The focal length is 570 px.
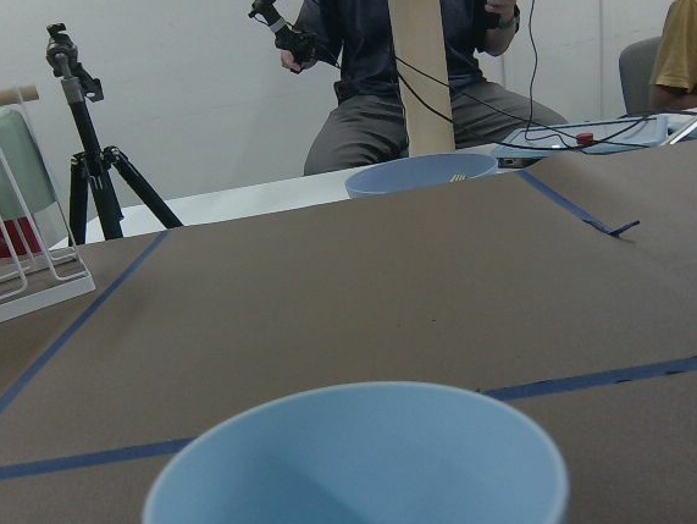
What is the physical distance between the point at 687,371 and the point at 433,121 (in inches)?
38.42

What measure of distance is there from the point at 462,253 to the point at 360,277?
0.264 feet

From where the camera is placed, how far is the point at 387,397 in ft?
0.613

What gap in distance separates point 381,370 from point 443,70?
3.213 feet

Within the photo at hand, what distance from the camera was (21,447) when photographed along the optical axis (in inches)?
11.46

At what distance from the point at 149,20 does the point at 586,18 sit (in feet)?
5.865

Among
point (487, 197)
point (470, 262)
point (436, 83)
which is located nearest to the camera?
point (470, 262)

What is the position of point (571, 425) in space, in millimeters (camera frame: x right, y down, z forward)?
(93, 68, 234)

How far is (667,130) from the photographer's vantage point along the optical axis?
3.274 feet

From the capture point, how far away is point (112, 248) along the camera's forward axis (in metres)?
0.618

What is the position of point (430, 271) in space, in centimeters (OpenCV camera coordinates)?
(5.9, 0.7, 41.0)

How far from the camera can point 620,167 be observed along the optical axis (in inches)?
22.37

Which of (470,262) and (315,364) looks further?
(470,262)

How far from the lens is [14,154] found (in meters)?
0.490

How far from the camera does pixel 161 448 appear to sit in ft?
0.884

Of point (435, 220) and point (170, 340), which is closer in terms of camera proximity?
point (170, 340)

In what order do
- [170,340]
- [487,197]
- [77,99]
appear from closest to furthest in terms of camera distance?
[170,340] → [487,197] → [77,99]

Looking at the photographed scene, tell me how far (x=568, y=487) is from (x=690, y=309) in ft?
0.494

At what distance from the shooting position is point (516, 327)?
314 millimetres

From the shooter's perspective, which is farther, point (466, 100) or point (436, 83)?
point (466, 100)

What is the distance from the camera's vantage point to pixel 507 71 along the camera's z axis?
7.935 feet

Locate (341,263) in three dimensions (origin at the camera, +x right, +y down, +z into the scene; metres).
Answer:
(-0.006, 0.001, 0.458)

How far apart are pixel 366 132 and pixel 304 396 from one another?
4.194 feet
